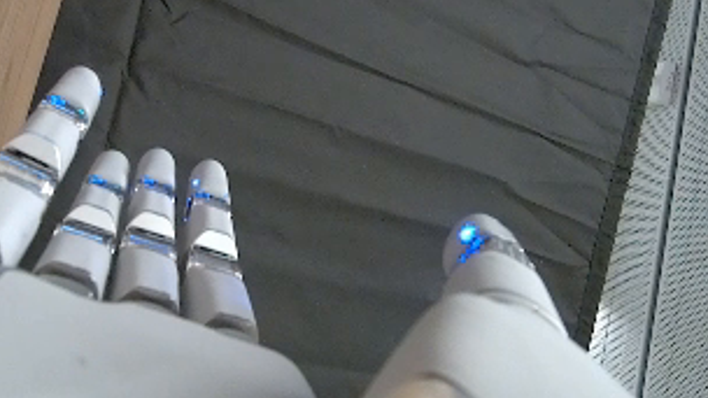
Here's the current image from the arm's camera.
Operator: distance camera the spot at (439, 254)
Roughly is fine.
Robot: The spot at (439, 254) sits about 77 cm away.
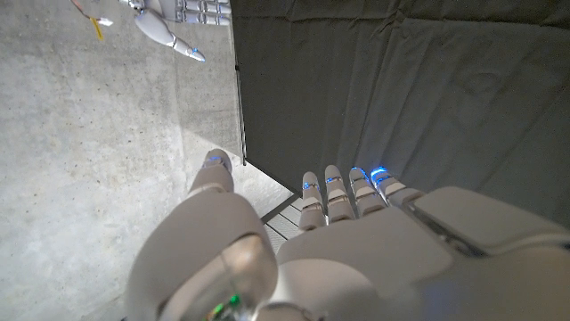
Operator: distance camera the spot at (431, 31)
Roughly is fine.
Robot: The spot at (431, 31) sits about 54 cm away.
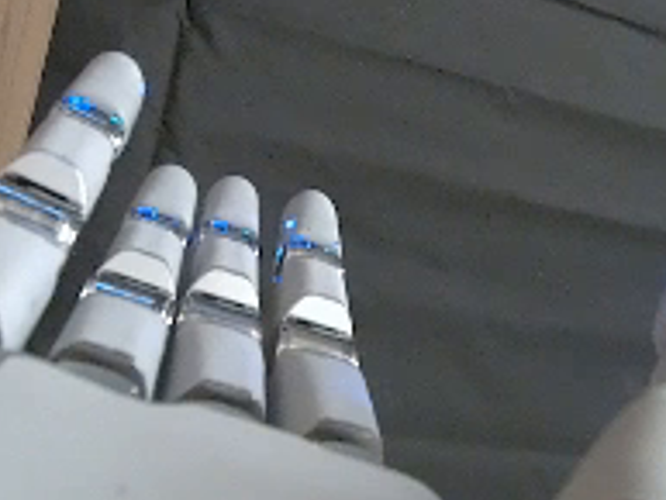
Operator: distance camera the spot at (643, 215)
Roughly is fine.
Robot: The spot at (643, 215) sits about 70 cm away.
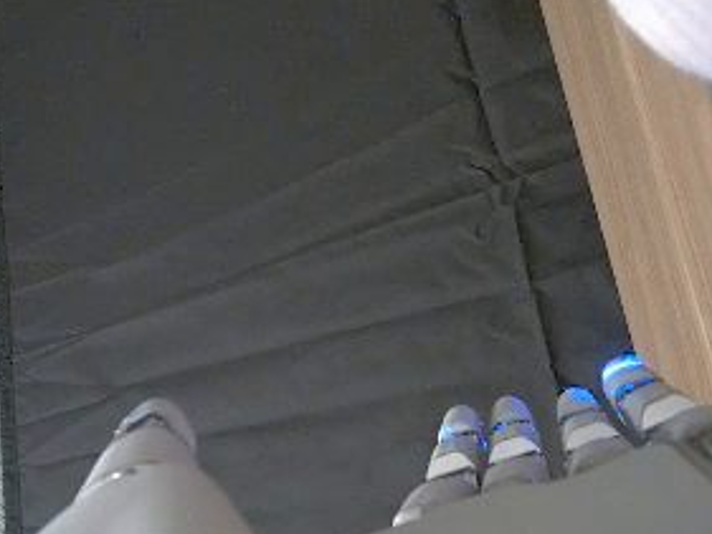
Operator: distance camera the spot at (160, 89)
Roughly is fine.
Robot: The spot at (160, 89) sits about 84 cm away.
